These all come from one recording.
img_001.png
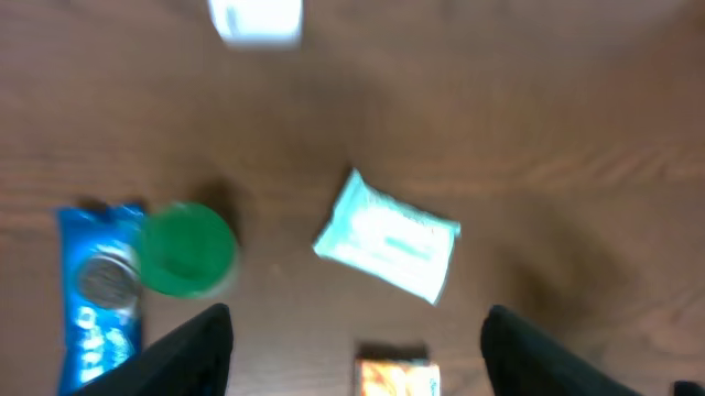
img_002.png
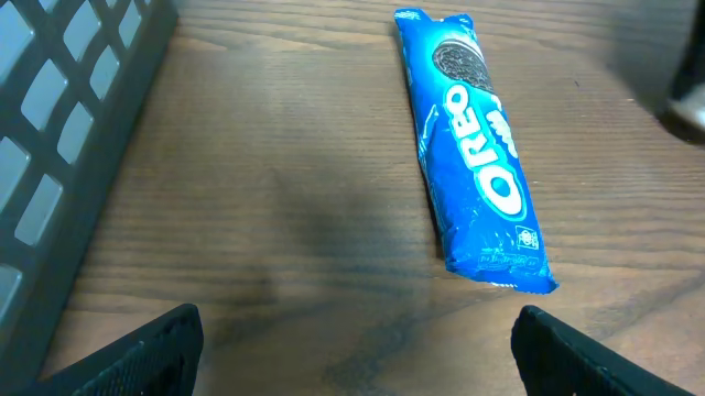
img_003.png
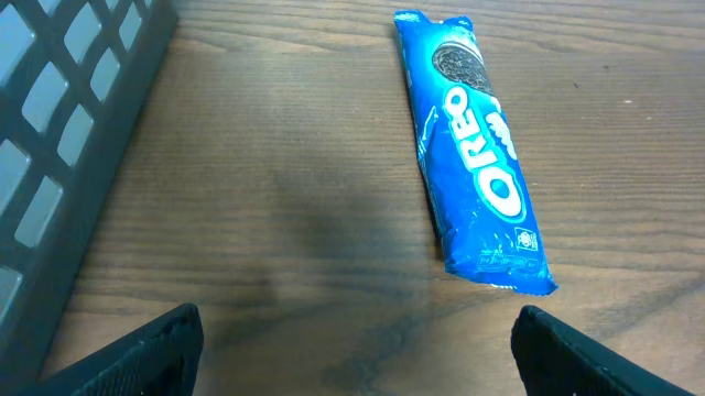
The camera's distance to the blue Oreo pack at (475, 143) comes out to 0.198 m.
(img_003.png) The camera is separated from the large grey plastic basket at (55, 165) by 0.137 m.
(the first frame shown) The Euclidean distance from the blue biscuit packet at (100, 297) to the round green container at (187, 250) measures 0.095 m.
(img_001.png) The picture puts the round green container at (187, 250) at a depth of 0.249 m.
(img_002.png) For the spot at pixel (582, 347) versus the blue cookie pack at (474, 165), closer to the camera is the spot at pixel (582, 347).
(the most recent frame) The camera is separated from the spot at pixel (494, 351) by 0.173 m.
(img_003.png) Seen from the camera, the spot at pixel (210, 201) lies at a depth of 0.198 m.
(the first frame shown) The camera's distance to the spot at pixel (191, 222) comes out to 0.254 m.
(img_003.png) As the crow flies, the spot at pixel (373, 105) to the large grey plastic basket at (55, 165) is 0.172 m.
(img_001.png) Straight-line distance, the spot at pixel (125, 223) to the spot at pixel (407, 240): 0.253 m.
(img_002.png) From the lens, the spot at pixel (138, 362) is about 0.069 m away.
